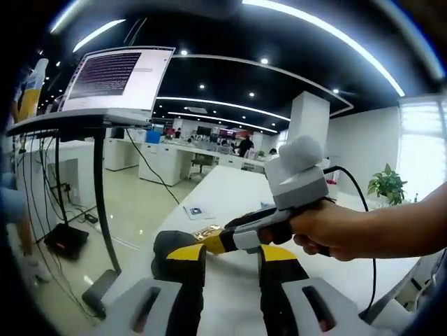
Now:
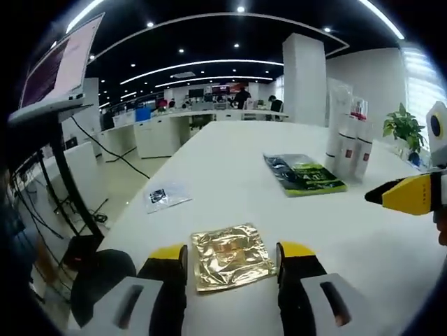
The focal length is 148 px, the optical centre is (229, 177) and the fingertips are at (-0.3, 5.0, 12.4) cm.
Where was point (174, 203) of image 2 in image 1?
[207, 217]
